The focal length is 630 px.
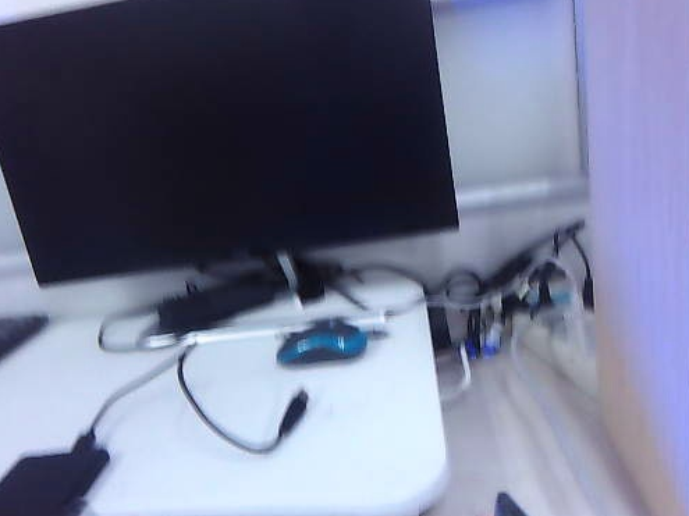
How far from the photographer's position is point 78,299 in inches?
36.61

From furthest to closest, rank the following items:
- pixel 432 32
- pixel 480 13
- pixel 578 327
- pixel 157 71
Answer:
pixel 480 13 → pixel 157 71 → pixel 432 32 → pixel 578 327

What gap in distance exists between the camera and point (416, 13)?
67.4cm

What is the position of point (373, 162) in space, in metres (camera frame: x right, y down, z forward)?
(0.034, -0.111, 0.727)

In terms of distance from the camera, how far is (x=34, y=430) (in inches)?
24.65

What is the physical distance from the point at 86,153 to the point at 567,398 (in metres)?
0.607

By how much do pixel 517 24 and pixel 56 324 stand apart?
2.464 ft

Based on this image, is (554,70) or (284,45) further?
(554,70)

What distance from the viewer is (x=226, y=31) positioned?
0.705 metres

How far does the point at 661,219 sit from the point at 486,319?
42.5cm

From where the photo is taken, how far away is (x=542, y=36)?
800mm

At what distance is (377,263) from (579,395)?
341 mm

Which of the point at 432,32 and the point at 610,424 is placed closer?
the point at 610,424

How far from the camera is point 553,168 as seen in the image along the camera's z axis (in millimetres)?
848

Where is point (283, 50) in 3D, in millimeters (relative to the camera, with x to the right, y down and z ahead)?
(-68, -230, 703)

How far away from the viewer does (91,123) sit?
0.755m

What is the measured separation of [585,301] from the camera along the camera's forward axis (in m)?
0.678

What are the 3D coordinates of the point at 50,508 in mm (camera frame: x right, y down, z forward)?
(-218, 186, 478)

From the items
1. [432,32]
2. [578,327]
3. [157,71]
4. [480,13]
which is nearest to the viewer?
[578,327]

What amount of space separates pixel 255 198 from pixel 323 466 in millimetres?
368

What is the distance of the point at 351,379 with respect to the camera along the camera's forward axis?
24.11 inches

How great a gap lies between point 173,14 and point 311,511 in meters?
0.543
